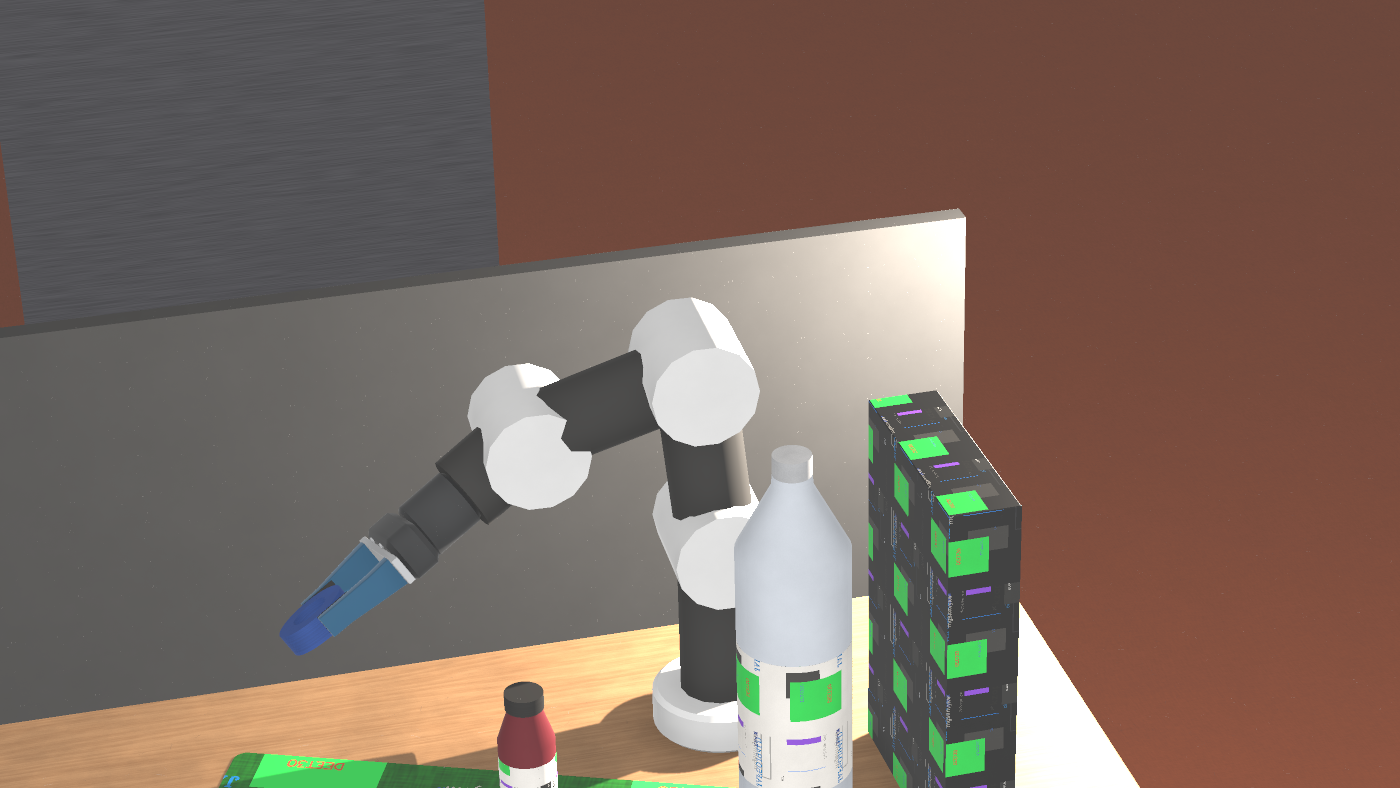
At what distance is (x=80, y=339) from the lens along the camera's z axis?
2665 millimetres

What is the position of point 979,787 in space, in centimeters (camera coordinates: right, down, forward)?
(20.9, 29.4, 240.9)

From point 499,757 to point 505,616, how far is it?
461 mm

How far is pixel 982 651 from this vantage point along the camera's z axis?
7.722ft

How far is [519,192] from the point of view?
5.618 m

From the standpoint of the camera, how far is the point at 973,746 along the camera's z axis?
7.842 ft

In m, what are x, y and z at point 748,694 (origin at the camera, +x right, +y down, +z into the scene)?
(0.037, 0.227, 2.428)

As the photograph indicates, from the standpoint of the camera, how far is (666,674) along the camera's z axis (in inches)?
103.00

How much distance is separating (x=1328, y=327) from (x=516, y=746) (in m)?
2.916

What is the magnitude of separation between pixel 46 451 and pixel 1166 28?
3.900m

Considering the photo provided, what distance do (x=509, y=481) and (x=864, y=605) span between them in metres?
0.415

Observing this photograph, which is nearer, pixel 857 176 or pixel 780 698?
pixel 780 698

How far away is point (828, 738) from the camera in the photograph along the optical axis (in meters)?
2.434

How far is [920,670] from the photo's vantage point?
2.421 metres

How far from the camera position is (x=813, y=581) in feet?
7.758

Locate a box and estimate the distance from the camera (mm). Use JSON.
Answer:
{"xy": [940, 600], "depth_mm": 2344}

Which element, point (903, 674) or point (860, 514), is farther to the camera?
point (860, 514)

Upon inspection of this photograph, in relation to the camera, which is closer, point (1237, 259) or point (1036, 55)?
point (1237, 259)
